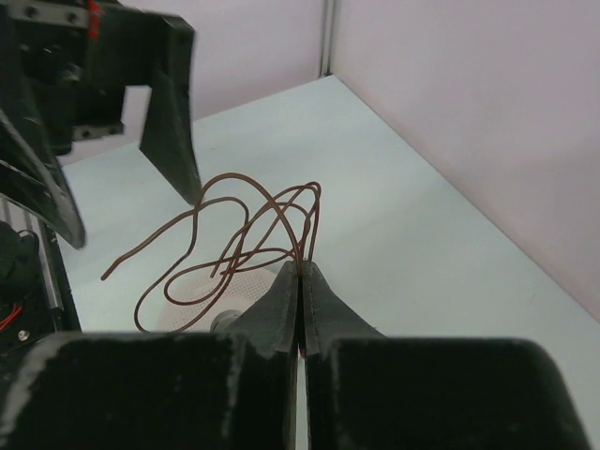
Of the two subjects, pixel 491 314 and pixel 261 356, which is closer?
pixel 261 356

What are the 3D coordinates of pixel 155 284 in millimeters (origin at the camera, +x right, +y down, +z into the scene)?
(-241, 92, 591)

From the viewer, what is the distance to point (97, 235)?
644 mm

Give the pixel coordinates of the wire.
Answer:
[306, 234]

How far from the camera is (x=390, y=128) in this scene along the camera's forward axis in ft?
2.708

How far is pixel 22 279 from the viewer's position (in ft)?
1.787

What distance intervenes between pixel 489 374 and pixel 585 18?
592 mm

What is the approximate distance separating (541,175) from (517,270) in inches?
6.48

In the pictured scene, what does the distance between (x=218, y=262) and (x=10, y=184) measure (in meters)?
0.382

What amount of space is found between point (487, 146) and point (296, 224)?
14.24 inches

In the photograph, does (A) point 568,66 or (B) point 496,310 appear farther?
(B) point 496,310

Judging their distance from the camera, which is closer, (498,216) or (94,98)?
(94,98)

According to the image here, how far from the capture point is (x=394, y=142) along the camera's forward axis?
31.54 inches

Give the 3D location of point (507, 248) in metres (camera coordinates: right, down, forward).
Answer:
(0.364, 0.038, 0.651)

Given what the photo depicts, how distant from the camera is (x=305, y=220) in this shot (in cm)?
66.6

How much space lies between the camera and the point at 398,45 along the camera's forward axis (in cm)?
71.9

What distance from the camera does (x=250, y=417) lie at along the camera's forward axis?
42 mm

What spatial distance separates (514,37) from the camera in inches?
20.66
